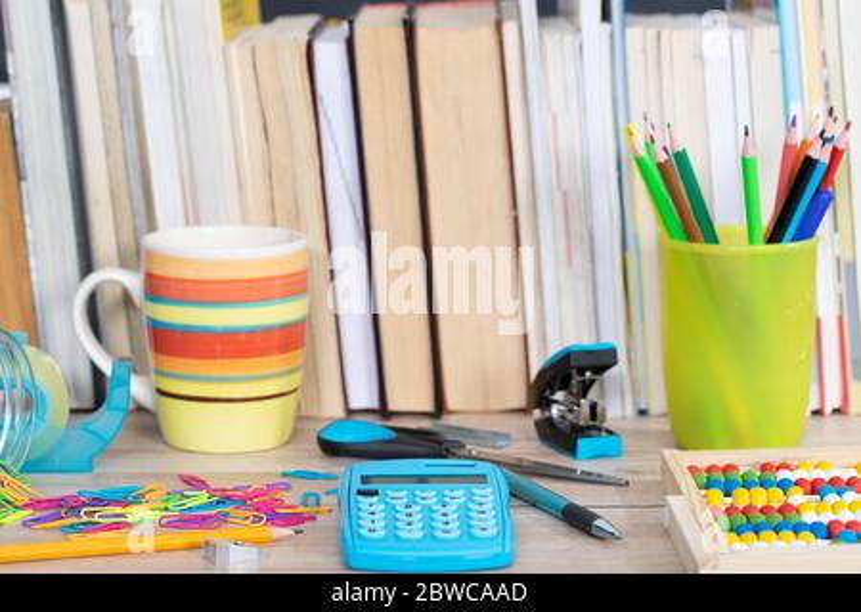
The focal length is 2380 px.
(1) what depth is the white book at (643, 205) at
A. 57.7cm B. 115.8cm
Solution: B
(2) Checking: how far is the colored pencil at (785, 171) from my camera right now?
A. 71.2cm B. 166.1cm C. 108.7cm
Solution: C
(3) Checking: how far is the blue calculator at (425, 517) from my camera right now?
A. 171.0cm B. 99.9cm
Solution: B
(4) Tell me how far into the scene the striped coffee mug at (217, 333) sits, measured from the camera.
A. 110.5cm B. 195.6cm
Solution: A
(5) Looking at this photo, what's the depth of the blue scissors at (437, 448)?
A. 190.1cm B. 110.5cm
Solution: B
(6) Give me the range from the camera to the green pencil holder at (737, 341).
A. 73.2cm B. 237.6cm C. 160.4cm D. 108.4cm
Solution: D
